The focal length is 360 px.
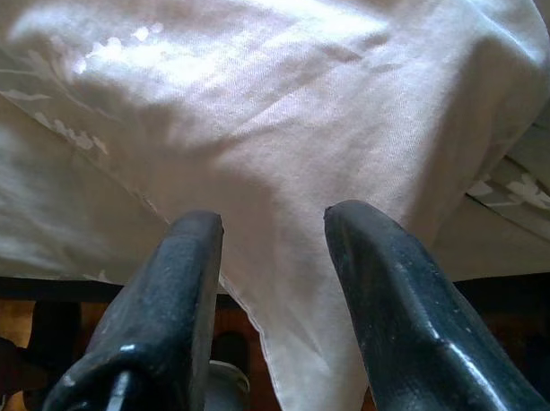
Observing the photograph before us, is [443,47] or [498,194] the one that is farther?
[498,194]

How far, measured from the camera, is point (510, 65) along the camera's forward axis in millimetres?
126

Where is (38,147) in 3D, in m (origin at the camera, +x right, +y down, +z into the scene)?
(-0.146, -0.036, 0.219)

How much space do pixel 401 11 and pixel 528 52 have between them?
0.159 ft

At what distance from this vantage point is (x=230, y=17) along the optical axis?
128 millimetres

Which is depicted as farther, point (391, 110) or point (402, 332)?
point (391, 110)

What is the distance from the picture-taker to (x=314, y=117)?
0.131 metres

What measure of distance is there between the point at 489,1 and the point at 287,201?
9.9 centimetres

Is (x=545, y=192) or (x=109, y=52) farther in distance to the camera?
(x=545, y=192)

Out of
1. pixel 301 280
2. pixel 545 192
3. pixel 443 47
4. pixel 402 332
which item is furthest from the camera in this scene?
pixel 545 192

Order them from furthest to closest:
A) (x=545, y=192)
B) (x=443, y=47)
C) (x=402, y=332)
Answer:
(x=545, y=192)
(x=443, y=47)
(x=402, y=332)

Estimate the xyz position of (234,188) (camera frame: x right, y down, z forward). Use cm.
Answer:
(-1.7, -0.7, 15.4)

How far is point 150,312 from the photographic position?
0.057 m

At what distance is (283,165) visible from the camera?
0.135 m

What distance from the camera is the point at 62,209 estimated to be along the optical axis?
22.9 cm

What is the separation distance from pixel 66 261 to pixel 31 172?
0.065 m

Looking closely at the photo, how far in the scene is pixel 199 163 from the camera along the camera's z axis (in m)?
0.151

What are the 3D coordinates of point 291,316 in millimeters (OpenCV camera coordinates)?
(8, 55, 179)

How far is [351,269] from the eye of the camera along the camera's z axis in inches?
3.44

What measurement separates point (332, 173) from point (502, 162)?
15.9 cm

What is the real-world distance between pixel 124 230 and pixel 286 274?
126mm

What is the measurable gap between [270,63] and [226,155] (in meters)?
0.038

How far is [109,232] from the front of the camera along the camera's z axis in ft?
0.782
